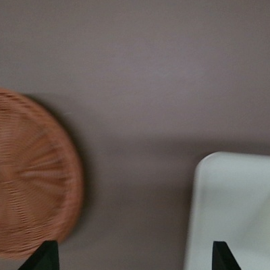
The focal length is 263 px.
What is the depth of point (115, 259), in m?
0.494
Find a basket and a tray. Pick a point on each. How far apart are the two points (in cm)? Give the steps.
Basket: pixel (3, 170), depth ≈ 47.1 cm
Tray: pixel (229, 216), depth ≈ 44.9 cm
Offset across the image ≈ 41.0 cm
Depth offset = 47.1 − 44.9 = 2.2 cm
Straight-line distance = √(offset across the image² + depth offset²) = √(41.0² + 2.2²) = 41.1 cm
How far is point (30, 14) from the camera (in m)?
0.415
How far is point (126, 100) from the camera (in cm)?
42.7
